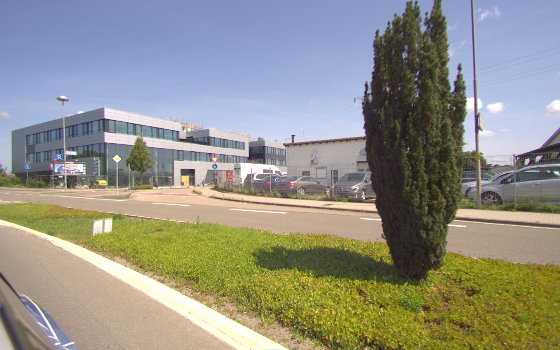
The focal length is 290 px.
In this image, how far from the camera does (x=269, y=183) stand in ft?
62.7

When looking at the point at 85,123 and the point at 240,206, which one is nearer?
the point at 240,206

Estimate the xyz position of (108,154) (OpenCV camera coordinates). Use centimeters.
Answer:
(-3122, -355, 5450)

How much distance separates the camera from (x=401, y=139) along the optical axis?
10.7ft

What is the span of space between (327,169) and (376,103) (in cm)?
3505

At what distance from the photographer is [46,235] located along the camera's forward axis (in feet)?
25.5

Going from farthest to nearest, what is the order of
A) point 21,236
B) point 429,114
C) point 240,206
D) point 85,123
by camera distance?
1. point 85,123
2. point 240,206
3. point 21,236
4. point 429,114

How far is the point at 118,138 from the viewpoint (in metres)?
55.8

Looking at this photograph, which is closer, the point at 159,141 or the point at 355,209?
the point at 355,209

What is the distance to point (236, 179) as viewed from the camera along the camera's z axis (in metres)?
26.1

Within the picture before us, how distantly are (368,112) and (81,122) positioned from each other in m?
67.3

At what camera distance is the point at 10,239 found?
7.66m

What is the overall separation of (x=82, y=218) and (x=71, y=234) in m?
3.23

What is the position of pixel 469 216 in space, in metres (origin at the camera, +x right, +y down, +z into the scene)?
(6.19, 1.31, 9.29)

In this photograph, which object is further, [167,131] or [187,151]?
[187,151]

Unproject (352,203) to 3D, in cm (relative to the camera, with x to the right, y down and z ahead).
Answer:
(378, 140, 1429)

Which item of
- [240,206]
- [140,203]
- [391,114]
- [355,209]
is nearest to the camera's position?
[391,114]

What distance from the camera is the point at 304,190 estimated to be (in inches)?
760

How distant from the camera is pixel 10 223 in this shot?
9919mm

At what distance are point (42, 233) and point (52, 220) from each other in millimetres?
2770

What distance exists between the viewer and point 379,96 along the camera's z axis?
374 cm

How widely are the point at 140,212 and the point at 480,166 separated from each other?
42846 mm

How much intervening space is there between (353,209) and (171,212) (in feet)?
25.6
